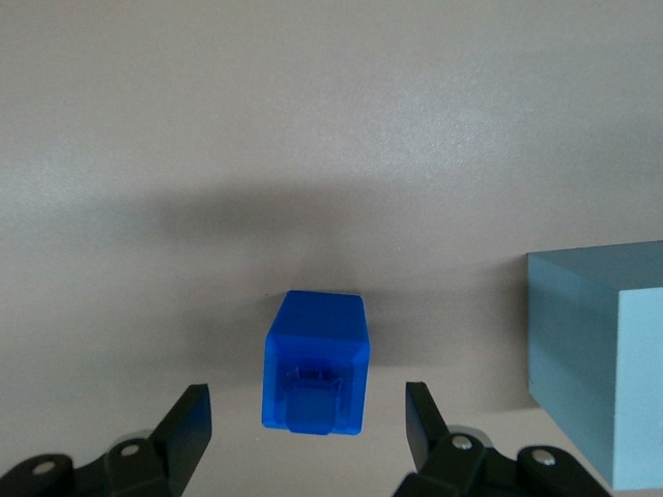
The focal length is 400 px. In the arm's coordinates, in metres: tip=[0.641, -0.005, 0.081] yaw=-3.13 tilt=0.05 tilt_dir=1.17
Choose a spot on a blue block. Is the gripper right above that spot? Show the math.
Blue block: at (317, 374)
Going straight down, the gripper lands at: (313, 372)
Gap right in the picture ≈ 0.002 m
Gap up in the picture ≈ -0.003 m
Picture right, in the arm's axes = (cos(yaw), sin(yaw)) = (cos(-3.13), sin(-3.13)) = (-1.000, -0.012)
Picture up, in the arm's axes = (-sin(yaw), cos(yaw)) = (0.012, -1.000)
Move = gap right · picture right + gap up · picture up = 0.002 · (-1.000, -0.012) + (-0.003) · (0.012, -1.000) = (-0.002, 0.003) m
New position = tip + move = (0.641, -0.005) + (-0.002, 0.003) = (0.639, -0.002) m
Length of the move = √((-0.002)² + 0.003²) = 0.004 m
Lined up (within 0.02 m)? 0.004 < 0.02, so yes
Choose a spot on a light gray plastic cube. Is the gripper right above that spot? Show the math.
Light gray plastic cube: at (602, 356)
Going straight down, the gripper lands at: (313, 372)
Gap right in the picture ≈ 0.123 m
Gap up in the picture ≈ 0.002 m
Picture right, in the arm's axes = (cos(yaw), sin(yaw)) = (cos(-3.13), sin(-3.13)) = (-1.000, -0.012)
Picture up, in the arm's axes = (-sin(yaw), cos(yaw)) = (0.012, -1.000)
Move = gap right · picture right + gap up · picture up = 0.123 · (-1.000, -0.012) + 0.002 · (0.012, -1.000) = (-0.123, -0.003) m
New position = tip + move = (0.641, -0.005) + (-0.123, -0.003) = (0.518, -0.008) m
Length of the move = √((-0.123)² + (-0.003)²) = 0.123 m
Lined up (within 0.02 m)? 0.123 ≥ 0.02, so no
